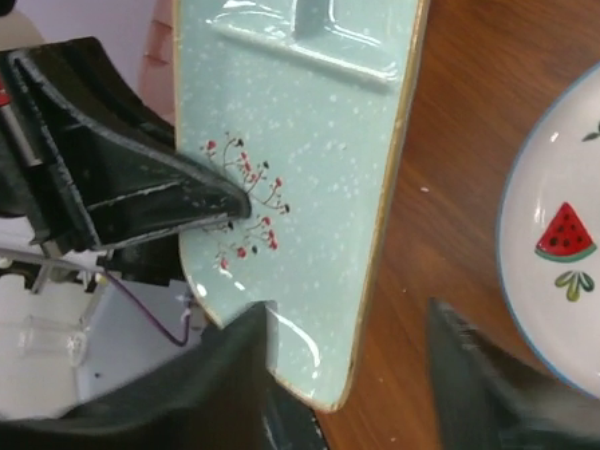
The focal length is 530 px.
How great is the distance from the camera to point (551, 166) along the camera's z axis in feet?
1.013

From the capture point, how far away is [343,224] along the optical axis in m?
0.219

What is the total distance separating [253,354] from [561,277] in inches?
9.16

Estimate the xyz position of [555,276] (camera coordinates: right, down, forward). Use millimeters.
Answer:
(148, 30, 291)

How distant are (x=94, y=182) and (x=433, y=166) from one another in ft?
0.912

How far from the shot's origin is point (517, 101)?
15.38 inches

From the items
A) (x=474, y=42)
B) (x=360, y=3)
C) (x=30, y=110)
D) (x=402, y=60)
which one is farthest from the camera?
(x=474, y=42)

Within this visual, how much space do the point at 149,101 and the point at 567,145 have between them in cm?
45.4

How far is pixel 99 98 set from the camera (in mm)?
274

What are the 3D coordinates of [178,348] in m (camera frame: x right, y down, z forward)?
(-0.167, 0.172, 0.743)

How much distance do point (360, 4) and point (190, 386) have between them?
16.0cm

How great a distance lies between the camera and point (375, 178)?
0.192 meters

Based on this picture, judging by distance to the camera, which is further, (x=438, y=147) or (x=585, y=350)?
(x=438, y=147)

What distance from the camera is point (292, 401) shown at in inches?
20.61

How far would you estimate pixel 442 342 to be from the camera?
11.4cm

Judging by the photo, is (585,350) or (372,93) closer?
(372,93)

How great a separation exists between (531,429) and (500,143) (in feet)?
1.217

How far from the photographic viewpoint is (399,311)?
440mm

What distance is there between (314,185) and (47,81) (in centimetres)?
12.8

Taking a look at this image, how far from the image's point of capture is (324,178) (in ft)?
0.736

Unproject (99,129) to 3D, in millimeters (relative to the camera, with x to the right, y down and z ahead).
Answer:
(-92, -44, 254)

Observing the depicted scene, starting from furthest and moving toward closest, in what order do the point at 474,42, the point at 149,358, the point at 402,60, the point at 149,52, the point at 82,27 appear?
the point at 149,358, the point at 82,27, the point at 149,52, the point at 474,42, the point at 402,60
